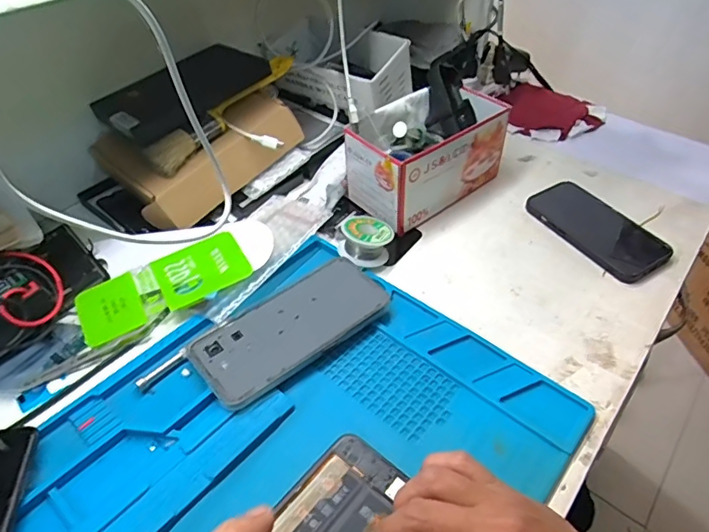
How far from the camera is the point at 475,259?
52.9cm

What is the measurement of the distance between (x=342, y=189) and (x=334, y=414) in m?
0.281

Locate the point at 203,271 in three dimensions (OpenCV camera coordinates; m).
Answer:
(-0.145, 0.005, 0.489)

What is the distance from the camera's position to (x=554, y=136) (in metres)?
0.688

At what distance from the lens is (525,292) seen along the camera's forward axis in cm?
48.9

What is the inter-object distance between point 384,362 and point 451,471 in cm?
13.8

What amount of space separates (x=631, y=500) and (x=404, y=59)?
1006 millimetres

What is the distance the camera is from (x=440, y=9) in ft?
3.034

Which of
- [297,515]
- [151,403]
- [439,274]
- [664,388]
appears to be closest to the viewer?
[297,515]

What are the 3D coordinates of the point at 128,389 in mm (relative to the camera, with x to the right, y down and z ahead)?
(-183, 100, 415)

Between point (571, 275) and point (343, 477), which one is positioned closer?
point (343, 477)

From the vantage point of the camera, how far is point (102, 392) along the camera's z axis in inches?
16.16

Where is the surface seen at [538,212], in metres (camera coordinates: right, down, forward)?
(0.211, -0.061, 0.563)

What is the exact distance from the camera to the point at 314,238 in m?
0.542

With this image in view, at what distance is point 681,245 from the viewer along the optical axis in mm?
520

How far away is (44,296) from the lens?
44.0 cm

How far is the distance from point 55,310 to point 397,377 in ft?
1.002

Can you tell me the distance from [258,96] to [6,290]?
0.331 meters

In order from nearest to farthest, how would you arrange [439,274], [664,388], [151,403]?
[151,403], [439,274], [664,388]

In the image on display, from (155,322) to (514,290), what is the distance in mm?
343

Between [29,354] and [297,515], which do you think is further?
[29,354]

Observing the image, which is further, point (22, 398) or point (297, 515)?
point (22, 398)

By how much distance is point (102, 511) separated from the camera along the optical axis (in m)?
0.350
